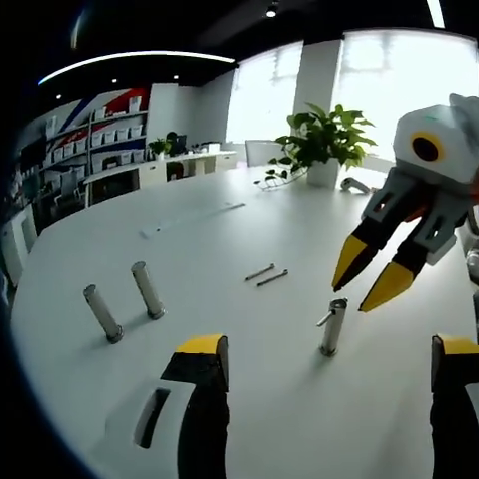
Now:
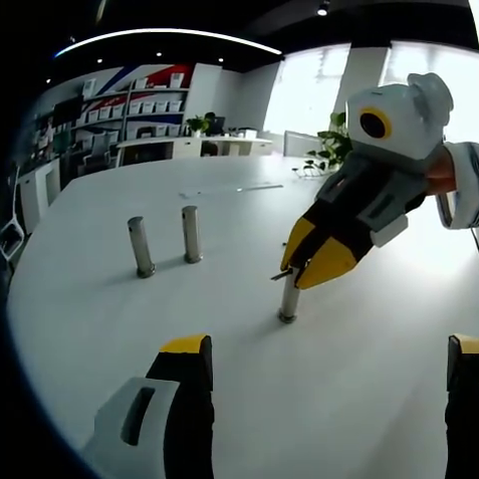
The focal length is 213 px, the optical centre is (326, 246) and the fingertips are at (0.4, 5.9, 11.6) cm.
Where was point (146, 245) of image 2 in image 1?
[107, 311]
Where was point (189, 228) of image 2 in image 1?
[142, 284]
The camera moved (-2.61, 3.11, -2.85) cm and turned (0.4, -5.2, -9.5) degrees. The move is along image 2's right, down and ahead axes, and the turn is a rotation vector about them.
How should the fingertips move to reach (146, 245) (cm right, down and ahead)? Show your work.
Same point in image 1: (107, 311)
Lens distortion: too large to triangulate
Depth ≈ 16.8 cm
Right of the camera ≈ -19.3 cm
Down from the camera ≈ -0.1 cm
Offset = (right, down, depth) − fingertips = (-19.3, -0.1, 16.8) − (0.4, 5.9, 11.6) = (-19.7, -6.0, 5.2) cm
Would the fingertips close on that exact spot? no
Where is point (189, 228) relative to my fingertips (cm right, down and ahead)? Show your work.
Same point in image 1: (142, 284)
Lens distortion: too large to triangulate
Depth ≈ 20.1 cm
Right of the camera ≈ -15.2 cm
Down from the camera ≈ -2.0 cm
Offset = (right, down, depth) − fingertips = (-15.2, -2.0, 20.1) − (0.4, 5.9, 11.6) = (-15.6, -7.9, 8.5) cm
Would the fingertips close on that exact spot? no
